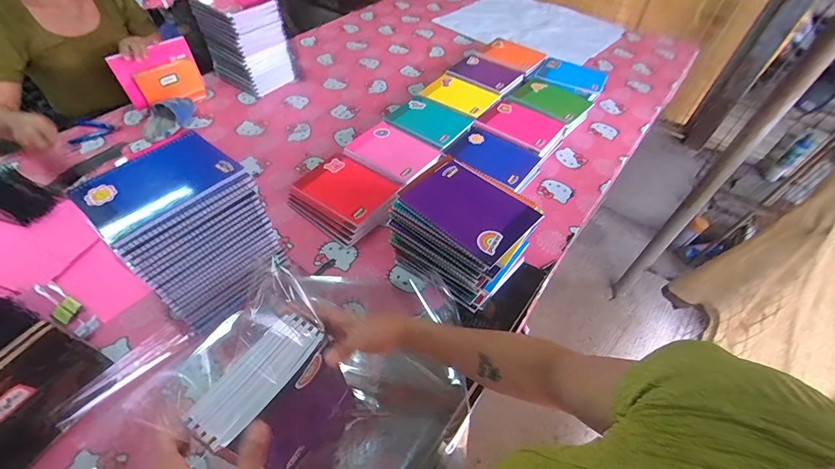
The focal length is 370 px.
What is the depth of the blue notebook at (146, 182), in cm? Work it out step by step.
Endpoints: (88, 218), (221, 151)
Physical span ≈ 22.1 cm
Span in pixels = sqrt((221 - 88)^2 + (218 - 151)^2) = 149 px
Depth = focal length * physical span / span in pixels = 370 * 22.1 / 149 = 54.9 cm
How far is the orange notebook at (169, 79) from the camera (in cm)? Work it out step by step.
Endpoints: (142, 95), (201, 75)
Physical span ≈ 17.7 cm
Span in pixels = sqrt((201 - 142)^2 + (95 - 75)^2) = 62 px
Depth = focal length * physical span / span in pixels = 370 * 17.7 / 62 = 105.6 cm
